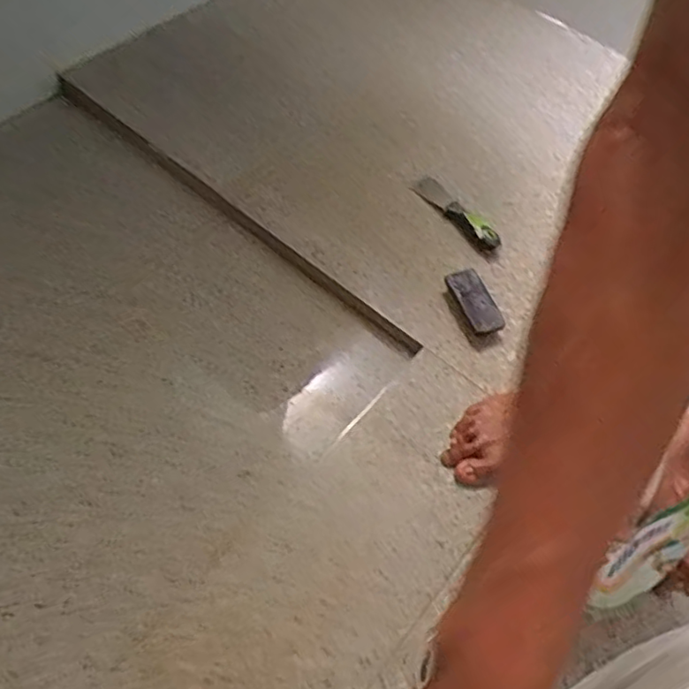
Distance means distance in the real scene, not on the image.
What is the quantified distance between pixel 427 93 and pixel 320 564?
0.872m

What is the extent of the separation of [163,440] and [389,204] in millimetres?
492

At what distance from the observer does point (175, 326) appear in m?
0.859

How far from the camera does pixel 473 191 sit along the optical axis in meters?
1.009

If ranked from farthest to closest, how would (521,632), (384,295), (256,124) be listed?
(256,124)
(384,295)
(521,632)

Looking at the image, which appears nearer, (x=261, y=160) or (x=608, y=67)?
(x=261, y=160)

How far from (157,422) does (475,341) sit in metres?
0.440

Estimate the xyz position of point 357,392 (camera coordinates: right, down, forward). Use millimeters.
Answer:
(17, 65, 827)

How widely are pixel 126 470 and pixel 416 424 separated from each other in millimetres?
360

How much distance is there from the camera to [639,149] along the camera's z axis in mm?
228

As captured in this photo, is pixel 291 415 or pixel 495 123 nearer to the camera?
pixel 291 415

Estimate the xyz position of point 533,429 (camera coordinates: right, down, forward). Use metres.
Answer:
(0.073, 0.033, 0.237)

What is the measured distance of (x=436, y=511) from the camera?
72.1 cm

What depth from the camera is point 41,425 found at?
0.757 metres

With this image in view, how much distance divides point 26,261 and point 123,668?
1.866 feet

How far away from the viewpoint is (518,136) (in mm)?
1124

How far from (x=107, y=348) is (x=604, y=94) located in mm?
1060

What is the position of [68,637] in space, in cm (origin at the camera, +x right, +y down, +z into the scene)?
(-28.8, 30.6, 64.2)

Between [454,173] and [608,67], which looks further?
[608,67]

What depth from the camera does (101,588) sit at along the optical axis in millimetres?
669

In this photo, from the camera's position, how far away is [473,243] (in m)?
0.931

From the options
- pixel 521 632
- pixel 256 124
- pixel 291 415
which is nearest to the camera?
pixel 521 632

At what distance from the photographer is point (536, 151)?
43.14 inches
